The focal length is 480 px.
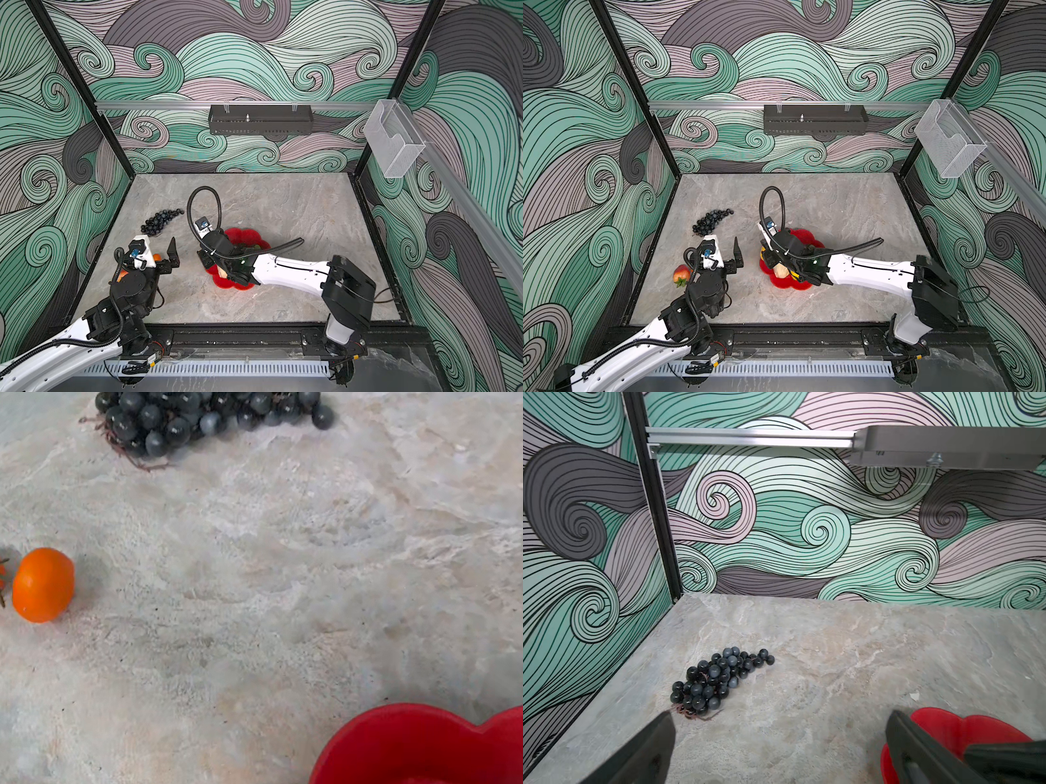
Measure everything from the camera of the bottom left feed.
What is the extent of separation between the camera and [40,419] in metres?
0.41

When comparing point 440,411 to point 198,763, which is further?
point 440,411

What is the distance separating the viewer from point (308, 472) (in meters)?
0.37

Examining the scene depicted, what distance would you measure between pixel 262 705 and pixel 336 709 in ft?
0.14

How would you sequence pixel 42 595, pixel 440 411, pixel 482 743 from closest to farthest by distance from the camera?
pixel 482 743 < pixel 42 595 < pixel 440 411

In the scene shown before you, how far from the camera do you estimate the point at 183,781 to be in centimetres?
27.2

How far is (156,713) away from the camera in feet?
0.95

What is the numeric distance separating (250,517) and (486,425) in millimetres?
202

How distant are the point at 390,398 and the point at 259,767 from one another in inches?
11.57

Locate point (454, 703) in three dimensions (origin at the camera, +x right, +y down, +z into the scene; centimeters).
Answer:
(11.0, 6.0, 28.1)

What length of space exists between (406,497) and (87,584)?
23.4 centimetres

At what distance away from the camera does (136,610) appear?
0.32m

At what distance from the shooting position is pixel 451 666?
290 mm

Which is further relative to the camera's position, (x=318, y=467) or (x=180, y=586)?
(x=318, y=467)

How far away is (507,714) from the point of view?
22.6 centimetres

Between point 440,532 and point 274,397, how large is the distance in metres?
0.16

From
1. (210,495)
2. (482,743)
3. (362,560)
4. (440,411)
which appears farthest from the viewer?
(440,411)

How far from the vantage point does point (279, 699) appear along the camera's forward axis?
0.946ft

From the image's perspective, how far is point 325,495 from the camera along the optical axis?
0.35 metres

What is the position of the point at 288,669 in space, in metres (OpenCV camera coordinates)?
(0.017, 0.045, 0.296)

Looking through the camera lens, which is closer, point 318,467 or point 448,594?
point 448,594

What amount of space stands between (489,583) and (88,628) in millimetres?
261

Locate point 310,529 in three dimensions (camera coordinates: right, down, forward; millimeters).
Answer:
(36, -40, 341)
